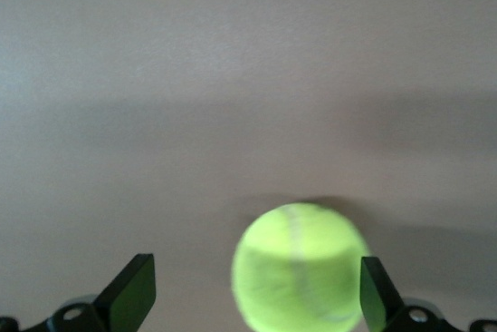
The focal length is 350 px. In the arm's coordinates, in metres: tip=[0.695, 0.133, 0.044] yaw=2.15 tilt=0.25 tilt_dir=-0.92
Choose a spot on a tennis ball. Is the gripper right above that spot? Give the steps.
Tennis ball: at (296, 259)
Where the gripper would land: (265, 256)
Gap right in the picture ≈ 0.016 m
Gap up in the picture ≈ 0.000 m
Picture right, in the arm's axes = (cos(yaw), sin(yaw)) = (cos(2.15), sin(2.15)) = (-0.547, 0.837)
Picture up, in the arm's axes = (-sin(yaw), cos(yaw)) = (-0.837, -0.547)
Move = gap right × picture right + gap up × picture up = 0.016 × (-0.547, 0.837) + 0.000 × (-0.837, -0.547) = (-0.009, 0.013) m
New position = tip + move = (0.695, 0.133) + (-0.009, 0.013) = (0.686, 0.146) m
Length of the move = √((-0.009)² + 0.013²) = 0.016 m
Lined up (within 0.02 m)? 0.016 < 0.02, so yes
